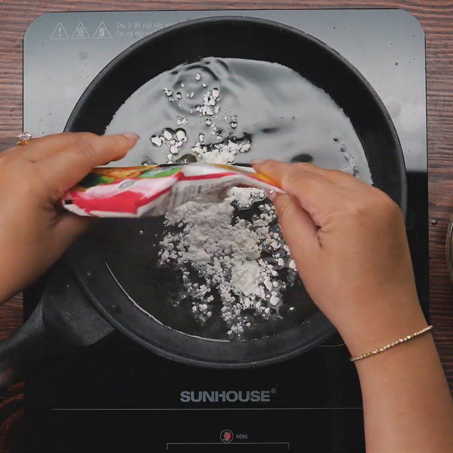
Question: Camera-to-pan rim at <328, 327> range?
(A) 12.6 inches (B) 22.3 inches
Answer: (B)

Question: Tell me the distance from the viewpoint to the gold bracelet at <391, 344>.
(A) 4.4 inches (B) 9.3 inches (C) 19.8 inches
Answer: (C)

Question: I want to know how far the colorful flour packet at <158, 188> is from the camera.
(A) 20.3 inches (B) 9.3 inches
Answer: (A)

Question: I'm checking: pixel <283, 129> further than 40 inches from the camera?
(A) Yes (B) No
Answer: (B)

